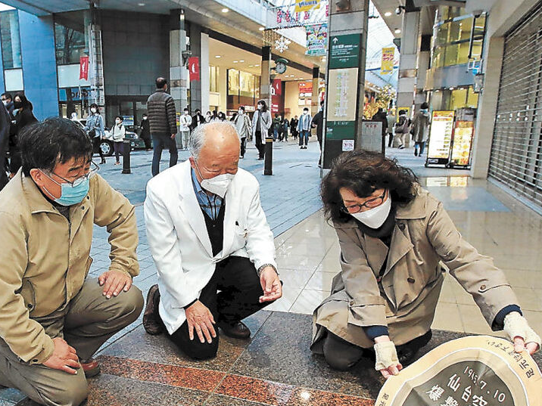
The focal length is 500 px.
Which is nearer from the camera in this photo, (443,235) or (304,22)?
(443,235)

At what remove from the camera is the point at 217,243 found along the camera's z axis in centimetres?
272

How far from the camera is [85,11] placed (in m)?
21.0

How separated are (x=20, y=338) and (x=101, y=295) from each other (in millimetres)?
553

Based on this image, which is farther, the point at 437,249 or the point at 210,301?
the point at 210,301

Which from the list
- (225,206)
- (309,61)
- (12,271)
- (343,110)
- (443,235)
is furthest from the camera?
(309,61)

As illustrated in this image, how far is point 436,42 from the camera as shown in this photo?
20426 mm

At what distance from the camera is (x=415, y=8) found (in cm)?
2177

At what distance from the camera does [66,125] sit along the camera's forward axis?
80.6 inches

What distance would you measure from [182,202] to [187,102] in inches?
856

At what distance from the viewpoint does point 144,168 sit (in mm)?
13015

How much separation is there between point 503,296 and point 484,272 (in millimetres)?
143

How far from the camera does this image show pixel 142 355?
2680 millimetres

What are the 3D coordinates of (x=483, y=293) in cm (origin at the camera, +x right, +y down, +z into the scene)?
(83, 37, 208)

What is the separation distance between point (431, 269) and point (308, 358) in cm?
81

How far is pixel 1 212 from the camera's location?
75.3 inches

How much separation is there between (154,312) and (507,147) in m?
8.91

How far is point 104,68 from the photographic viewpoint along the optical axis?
22.5 metres

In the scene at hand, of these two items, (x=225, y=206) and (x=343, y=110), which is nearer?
(x=225, y=206)

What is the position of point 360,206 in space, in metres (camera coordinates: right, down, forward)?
(0.37, 0.02, 2.20)

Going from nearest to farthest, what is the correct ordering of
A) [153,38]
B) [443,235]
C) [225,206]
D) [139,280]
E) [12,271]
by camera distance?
1. [12,271]
2. [443,235]
3. [225,206]
4. [139,280]
5. [153,38]

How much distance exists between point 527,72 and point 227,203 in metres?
8.13

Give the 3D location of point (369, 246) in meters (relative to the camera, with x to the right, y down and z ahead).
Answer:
(0.45, 0.21, 2.39)
